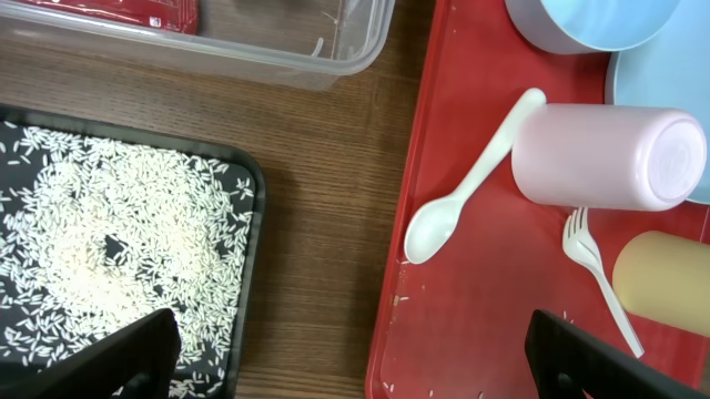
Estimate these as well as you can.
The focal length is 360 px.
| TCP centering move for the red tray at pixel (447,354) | right 0.073 meters, down 0.160 meters |
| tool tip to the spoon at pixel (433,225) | 0.178 meters |
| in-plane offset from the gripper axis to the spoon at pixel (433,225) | right 0.057 meters, down 0.060 meters |
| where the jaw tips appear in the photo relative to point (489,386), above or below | above |
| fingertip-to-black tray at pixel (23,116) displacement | left 0.197 meters, up 0.024 meters, forward 0.142 meters |
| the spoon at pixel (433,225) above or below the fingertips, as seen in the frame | above |
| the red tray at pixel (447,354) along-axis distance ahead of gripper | 0.129 meters |
